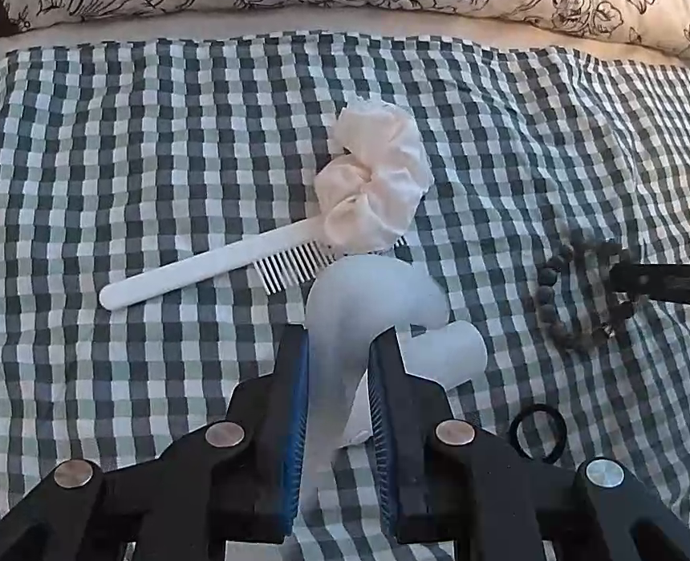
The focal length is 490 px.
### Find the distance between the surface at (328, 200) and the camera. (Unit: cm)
26.1 centimetres

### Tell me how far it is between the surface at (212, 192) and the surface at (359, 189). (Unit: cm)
8.4 centimetres

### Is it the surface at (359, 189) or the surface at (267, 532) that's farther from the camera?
The surface at (359, 189)

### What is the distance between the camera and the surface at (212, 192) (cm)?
26.8 centimetres

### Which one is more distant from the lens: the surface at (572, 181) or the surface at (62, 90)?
The surface at (572, 181)

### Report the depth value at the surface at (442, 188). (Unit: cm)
30.1 centimetres

